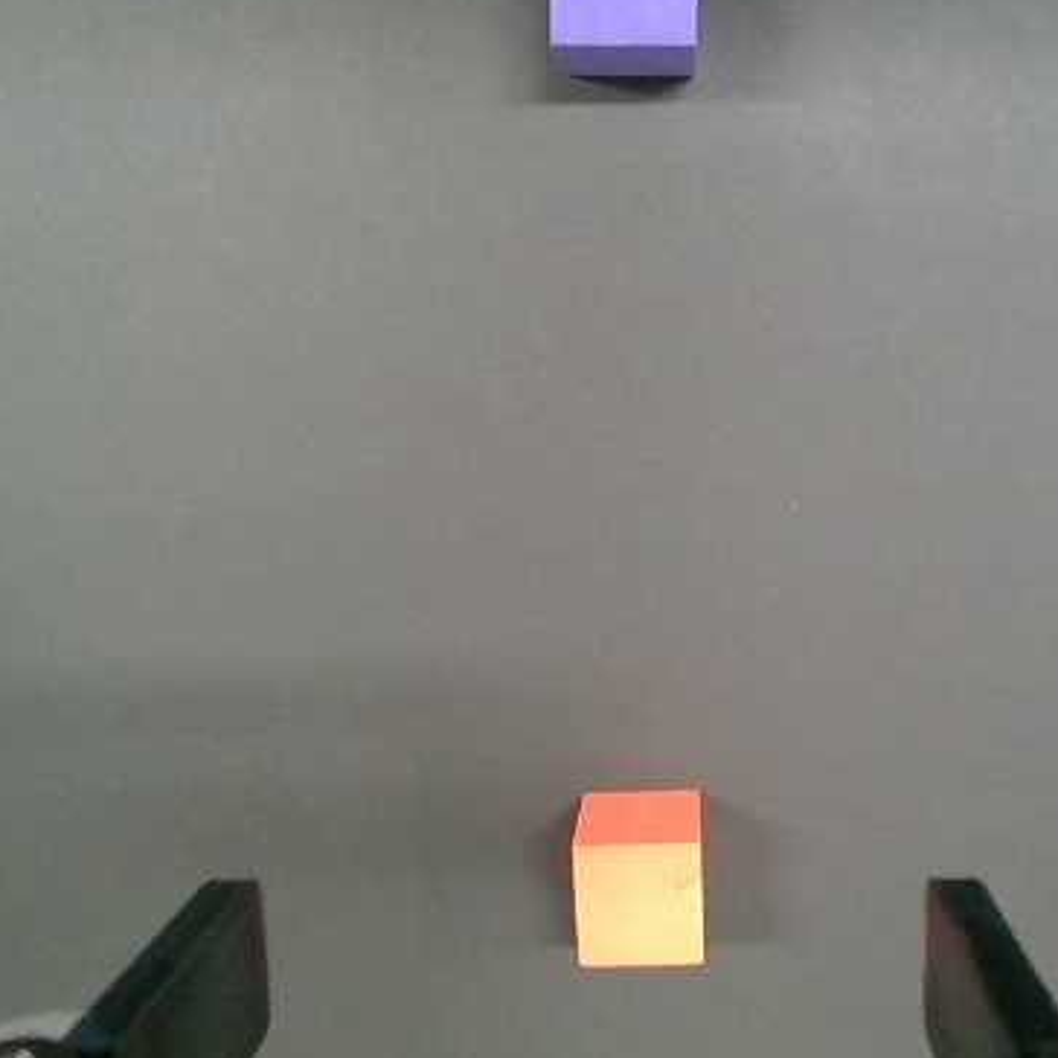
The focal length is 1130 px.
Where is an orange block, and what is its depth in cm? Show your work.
Position in the image: (635, 838)
Edge pixels: (636, 791), (640, 965)
Size in pixels = sqrt((640 - 636)^2 + (965 - 791)^2) = 174 px
Actual size: about 8.4 cm
Distance from the camera = focal length * actual size / size in pixels = 1130 * 8.4 / 174 = 54.6 cm
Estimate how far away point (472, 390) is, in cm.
55.1
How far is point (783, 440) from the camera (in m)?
0.550
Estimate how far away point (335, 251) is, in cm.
54.1
